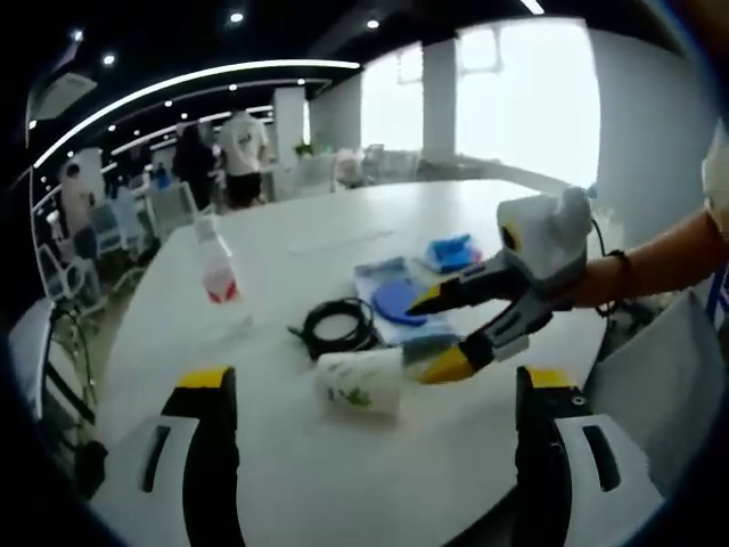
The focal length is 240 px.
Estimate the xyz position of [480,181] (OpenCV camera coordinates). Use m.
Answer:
(0.810, -0.649, 1.636)

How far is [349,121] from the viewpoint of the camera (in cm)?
446.4

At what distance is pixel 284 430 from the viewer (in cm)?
19.1

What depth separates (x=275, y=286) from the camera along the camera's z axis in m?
0.42

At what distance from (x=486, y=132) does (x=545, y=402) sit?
2814 mm

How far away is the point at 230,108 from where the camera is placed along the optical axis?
4.29m

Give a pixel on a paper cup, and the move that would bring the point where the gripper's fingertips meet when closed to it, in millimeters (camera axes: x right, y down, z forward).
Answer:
(360, 380), offset (-9, 49, 72)

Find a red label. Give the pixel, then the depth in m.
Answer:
(222, 291), 0.270 m

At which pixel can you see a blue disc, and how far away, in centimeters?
(392, 300), 36.6 centimeters

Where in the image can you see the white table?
(285, 479)

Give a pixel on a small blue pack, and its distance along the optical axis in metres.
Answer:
(451, 253), 0.493 metres

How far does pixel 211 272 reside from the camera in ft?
0.84

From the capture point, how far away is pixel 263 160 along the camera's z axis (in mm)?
2434

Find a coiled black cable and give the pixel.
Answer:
(334, 327)

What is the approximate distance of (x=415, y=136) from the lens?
3131 mm

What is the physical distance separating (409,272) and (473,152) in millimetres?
2588

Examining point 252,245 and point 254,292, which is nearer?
point 254,292

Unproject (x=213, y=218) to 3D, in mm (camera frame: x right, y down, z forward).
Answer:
(-204, -62, 255)

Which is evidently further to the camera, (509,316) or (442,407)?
(442,407)

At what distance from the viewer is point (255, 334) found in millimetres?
313

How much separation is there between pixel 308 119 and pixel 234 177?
4.87m

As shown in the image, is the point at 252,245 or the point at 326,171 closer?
the point at 252,245

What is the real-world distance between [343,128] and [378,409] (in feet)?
18.30
